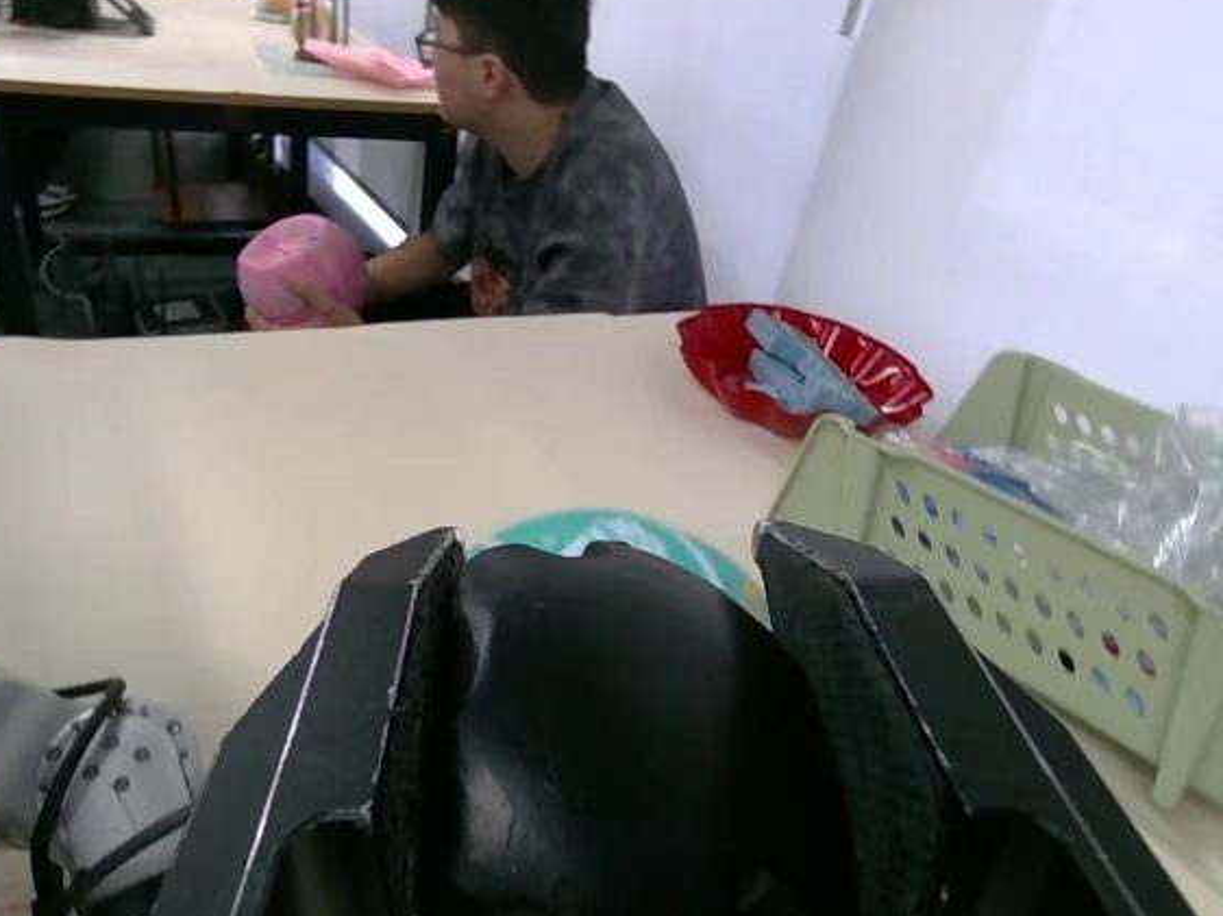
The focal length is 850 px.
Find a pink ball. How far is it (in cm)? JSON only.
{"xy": [301, 246], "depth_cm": 111.0}
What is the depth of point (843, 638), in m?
0.073
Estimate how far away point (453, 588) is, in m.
0.088
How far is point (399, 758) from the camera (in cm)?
6.3
